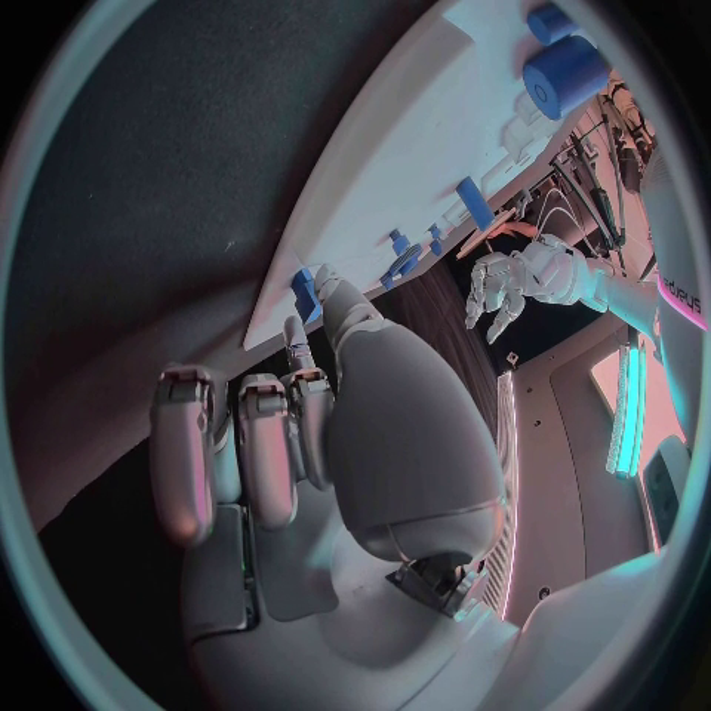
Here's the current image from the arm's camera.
Relative to the camera, is point column 304, row 139 farther off than point column 488, row 403? no
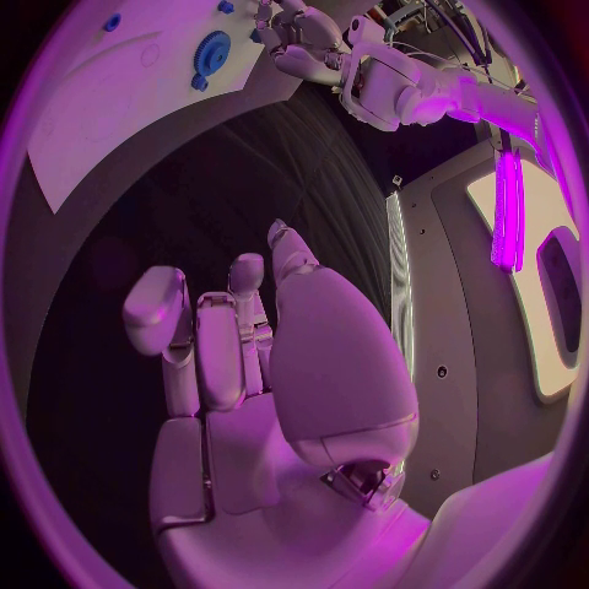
Relative to the camera, is point column 373, row 259 farther off than point column 225, row 127? yes
